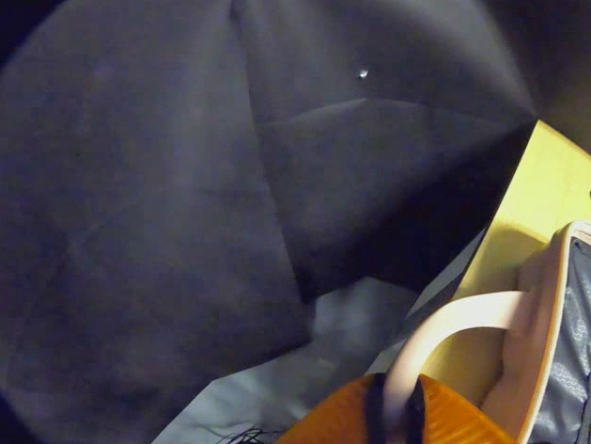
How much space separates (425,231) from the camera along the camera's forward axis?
0.599 metres

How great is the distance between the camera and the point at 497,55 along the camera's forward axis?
28.6 centimetres

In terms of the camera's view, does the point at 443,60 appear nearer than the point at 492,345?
No

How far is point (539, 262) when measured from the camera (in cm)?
15.9

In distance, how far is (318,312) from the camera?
0.751 meters

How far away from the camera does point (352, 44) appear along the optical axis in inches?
11.97

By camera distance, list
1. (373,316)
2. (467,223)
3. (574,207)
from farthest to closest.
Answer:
1. (373,316)
2. (467,223)
3. (574,207)

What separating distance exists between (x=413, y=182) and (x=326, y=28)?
1.111 feet

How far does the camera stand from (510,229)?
233mm

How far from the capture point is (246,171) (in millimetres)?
347

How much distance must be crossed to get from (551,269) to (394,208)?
0.410m

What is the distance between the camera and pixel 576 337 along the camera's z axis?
127mm

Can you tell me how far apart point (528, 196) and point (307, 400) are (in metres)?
0.695

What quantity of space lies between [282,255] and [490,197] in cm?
42.4

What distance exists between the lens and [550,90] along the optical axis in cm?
28.3

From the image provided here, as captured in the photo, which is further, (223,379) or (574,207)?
(223,379)

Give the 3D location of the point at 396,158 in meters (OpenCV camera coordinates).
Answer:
(0.156, -0.118, 0.462)

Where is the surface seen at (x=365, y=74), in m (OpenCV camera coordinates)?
(0.072, -0.217, 0.347)

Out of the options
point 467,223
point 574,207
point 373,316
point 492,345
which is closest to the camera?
point 492,345

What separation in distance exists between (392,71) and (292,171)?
20.6cm

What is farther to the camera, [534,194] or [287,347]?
[287,347]

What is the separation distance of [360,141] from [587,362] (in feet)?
1.365

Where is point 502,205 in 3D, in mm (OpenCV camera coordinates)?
(200, -22, 250)
